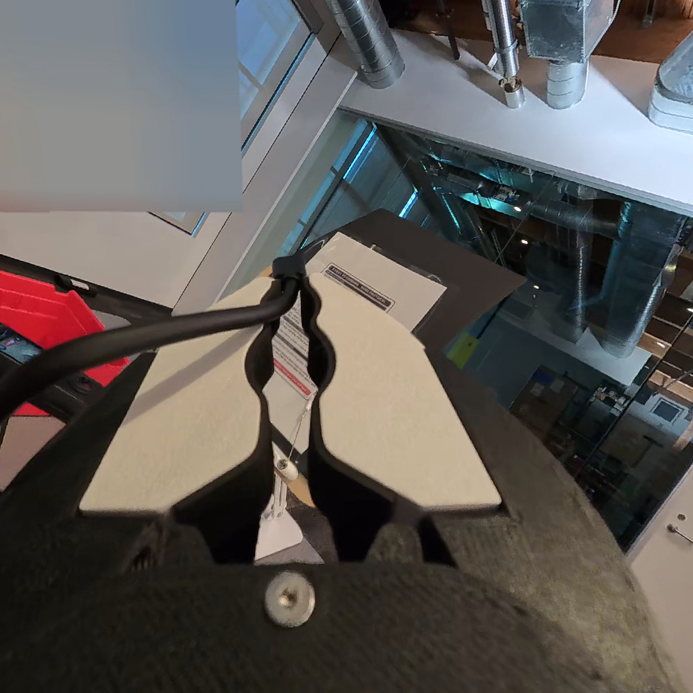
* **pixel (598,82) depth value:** 8.8 ft
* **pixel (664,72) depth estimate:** 7.3 ft
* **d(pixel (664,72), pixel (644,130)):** 1.2 ft
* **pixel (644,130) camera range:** 8.3 ft
